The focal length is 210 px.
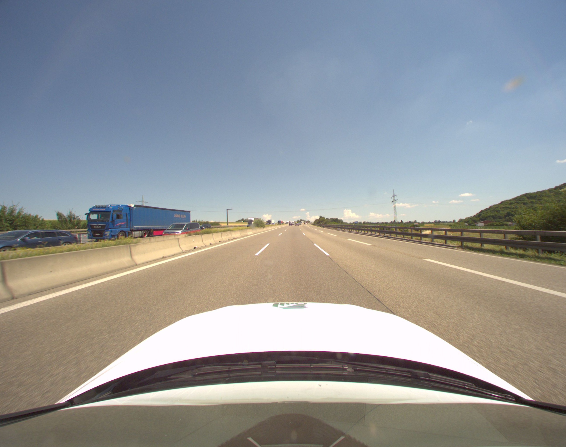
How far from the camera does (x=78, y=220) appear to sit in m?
29.4

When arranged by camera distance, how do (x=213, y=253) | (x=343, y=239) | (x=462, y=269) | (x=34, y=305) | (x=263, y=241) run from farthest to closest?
1. (x=343, y=239)
2. (x=263, y=241)
3. (x=213, y=253)
4. (x=462, y=269)
5. (x=34, y=305)

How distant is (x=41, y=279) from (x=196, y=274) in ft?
11.2

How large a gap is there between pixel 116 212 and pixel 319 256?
22.8 metres

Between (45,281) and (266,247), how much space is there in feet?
32.4

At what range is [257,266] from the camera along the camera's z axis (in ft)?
25.1

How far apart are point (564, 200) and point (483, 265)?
800 centimetres

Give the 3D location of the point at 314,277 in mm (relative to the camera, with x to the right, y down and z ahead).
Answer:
(788, 1543, 5994)

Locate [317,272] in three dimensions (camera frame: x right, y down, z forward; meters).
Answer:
(0.95, 1.54, 6.62)

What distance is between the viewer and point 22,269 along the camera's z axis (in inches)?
187

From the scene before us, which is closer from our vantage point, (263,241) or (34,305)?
(34,305)

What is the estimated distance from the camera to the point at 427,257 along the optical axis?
9.13 meters

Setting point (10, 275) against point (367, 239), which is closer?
point (10, 275)

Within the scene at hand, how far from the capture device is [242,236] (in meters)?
25.4

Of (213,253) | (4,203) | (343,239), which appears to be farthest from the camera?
(4,203)

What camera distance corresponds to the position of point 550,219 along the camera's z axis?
35.7 ft

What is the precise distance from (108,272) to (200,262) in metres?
2.84

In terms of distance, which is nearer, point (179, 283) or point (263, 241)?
point (179, 283)

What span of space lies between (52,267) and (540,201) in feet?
68.4

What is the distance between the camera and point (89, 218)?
21.3 m

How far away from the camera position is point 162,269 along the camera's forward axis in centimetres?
725

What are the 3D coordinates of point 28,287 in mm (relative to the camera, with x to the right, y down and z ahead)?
(-5780, 1432, 4729)

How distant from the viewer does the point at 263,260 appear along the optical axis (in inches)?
348
